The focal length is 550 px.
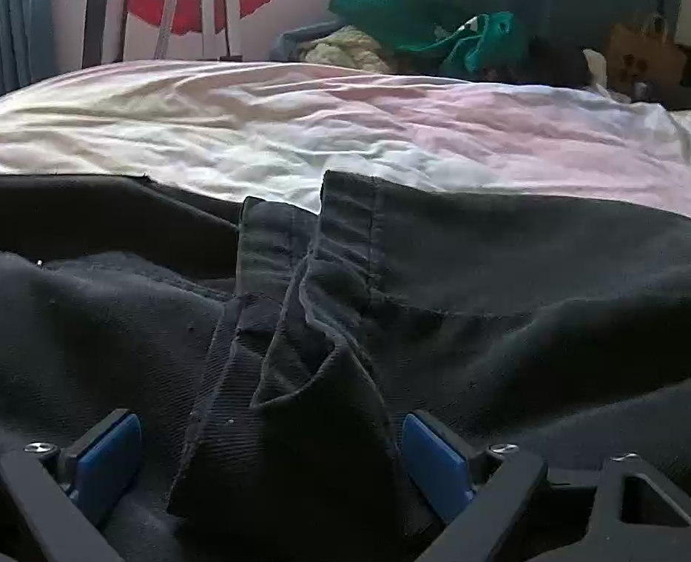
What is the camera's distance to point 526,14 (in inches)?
65.37

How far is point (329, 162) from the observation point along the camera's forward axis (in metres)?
0.47

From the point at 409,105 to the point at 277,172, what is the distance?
0.24 meters

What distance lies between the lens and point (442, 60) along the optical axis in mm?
1433

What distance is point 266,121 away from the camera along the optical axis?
546 millimetres

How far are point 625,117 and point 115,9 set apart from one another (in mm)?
1034

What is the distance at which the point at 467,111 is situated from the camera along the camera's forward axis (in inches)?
24.15

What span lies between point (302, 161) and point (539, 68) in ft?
3.73

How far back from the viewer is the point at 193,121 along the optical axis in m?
0.52

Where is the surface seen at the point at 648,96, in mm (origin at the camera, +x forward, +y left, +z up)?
(1178, -763, 450)

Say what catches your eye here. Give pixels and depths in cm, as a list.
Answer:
- paper bag (644, 57): 154.2 cm

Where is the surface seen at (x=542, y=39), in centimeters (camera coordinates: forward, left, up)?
(140.3, -57.4, 67.6)

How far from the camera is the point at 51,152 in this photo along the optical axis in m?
0.42

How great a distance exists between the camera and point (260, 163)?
1.502 feet

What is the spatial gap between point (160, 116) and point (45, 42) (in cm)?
144.3
